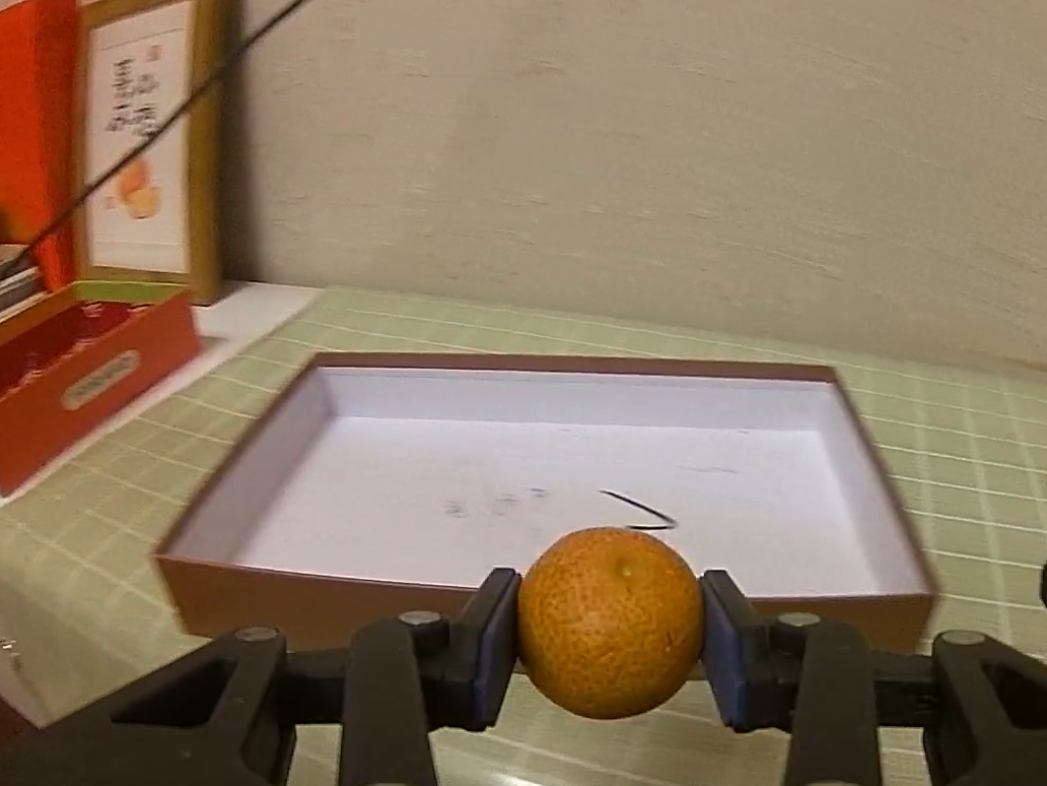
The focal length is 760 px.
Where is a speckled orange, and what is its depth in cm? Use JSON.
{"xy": [609, 620], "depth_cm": 12.6}
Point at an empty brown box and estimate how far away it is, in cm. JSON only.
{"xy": [876, 476], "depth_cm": 35.5}
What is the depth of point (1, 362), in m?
0.492
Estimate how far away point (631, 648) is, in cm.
12.5
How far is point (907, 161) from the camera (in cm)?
52.3
